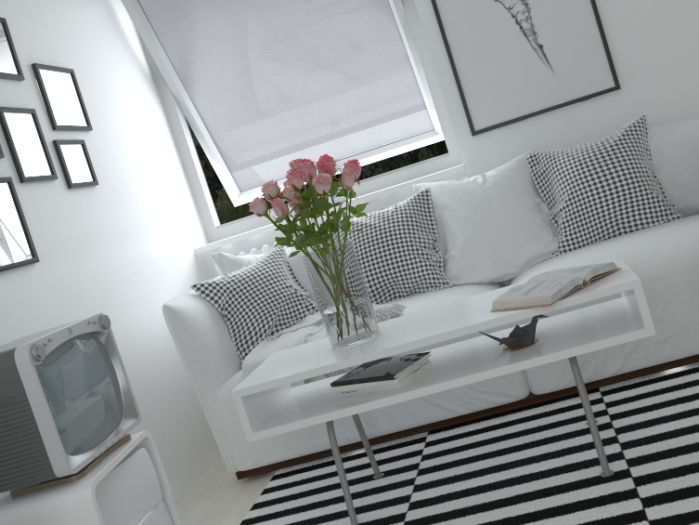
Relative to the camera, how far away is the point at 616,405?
278 cm

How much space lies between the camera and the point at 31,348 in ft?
6.82

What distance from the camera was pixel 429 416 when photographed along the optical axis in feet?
10.1

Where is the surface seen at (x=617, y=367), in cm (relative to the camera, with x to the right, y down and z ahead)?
(96, 37, 291)

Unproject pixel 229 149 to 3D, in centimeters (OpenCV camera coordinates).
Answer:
(-66, -63, 458)

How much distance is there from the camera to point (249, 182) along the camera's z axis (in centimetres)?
471

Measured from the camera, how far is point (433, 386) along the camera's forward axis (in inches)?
91.9

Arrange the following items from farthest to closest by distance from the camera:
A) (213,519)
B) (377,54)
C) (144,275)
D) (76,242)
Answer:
(377,54), (144,275), (76,242), (213,519)

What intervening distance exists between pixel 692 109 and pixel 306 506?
249cm

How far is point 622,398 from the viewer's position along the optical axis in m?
2.83

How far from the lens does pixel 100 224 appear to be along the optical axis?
3.39 m

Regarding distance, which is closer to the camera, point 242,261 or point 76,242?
point 76,242

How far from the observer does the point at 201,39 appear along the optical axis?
4.19 metres

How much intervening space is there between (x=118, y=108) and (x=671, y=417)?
2.73 m

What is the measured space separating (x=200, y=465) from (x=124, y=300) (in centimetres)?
80

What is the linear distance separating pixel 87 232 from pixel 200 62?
1.38 meters

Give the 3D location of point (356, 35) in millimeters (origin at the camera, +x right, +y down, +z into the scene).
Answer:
(38, -1156, 4171)

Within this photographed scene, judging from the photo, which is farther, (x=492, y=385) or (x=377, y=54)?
(x=377, y=54)

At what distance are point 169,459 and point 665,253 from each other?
2.09 metres

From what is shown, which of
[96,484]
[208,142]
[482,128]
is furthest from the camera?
[208,142]

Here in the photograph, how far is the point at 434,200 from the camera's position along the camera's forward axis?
365 centimetres

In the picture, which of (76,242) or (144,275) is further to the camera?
(144,275)

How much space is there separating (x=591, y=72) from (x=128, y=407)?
2578 millimetres
